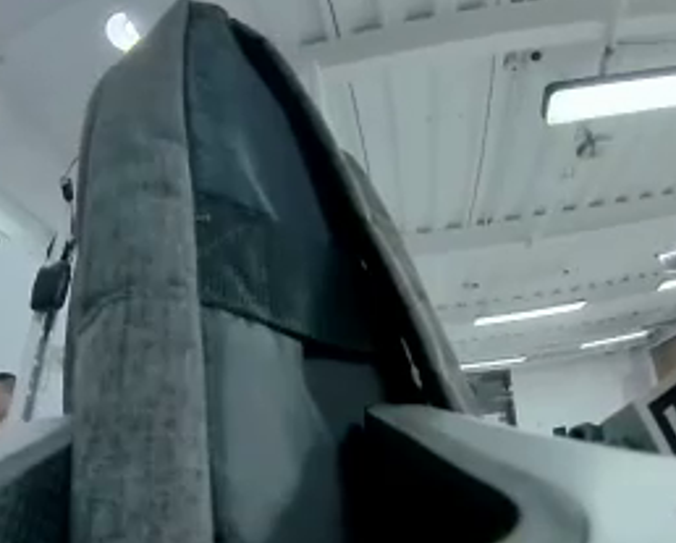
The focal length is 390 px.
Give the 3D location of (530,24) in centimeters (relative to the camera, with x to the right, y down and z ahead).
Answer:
(83.3, -96.6, 143.2)

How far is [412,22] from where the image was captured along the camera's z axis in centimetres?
153.8

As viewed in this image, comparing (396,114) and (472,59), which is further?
(396,114)

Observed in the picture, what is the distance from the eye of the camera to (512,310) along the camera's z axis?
483.8 cm

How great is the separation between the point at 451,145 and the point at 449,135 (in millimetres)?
101

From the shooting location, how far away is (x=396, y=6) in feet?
4.859

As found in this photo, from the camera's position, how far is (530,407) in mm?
5967

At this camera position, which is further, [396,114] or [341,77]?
[396,114]

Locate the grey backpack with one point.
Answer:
[161, 402]

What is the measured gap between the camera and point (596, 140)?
1839 mm

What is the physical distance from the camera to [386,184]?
266.9 centimetres

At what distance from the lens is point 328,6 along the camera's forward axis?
57.11 inches

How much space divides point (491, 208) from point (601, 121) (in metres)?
1.215

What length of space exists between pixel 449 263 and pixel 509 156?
4.835ft

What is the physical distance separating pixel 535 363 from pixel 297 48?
6106mm

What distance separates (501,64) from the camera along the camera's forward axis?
70.98 inches

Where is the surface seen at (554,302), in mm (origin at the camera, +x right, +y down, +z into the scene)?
(2645, 409, 4803)
